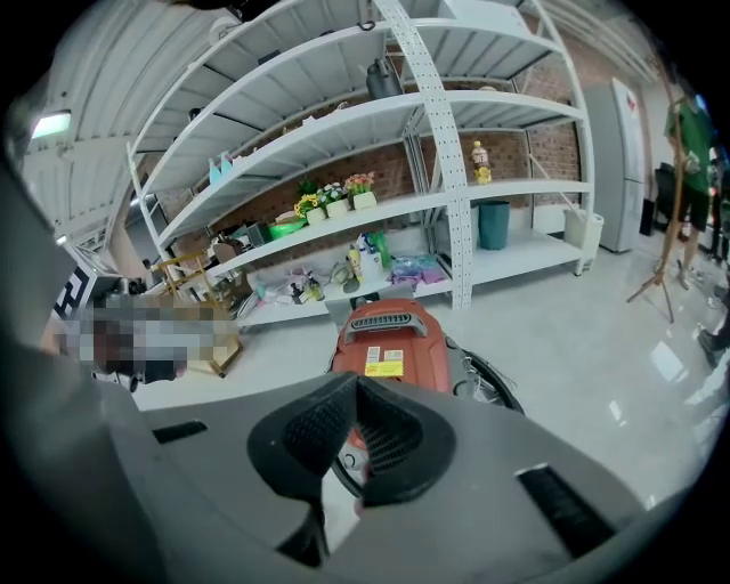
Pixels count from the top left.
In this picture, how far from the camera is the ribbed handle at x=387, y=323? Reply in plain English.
I'd say 28.4 cm.

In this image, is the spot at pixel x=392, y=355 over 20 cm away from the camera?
Yes.

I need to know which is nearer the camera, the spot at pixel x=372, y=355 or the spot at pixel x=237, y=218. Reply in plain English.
the spot at pixel x=372, y=355

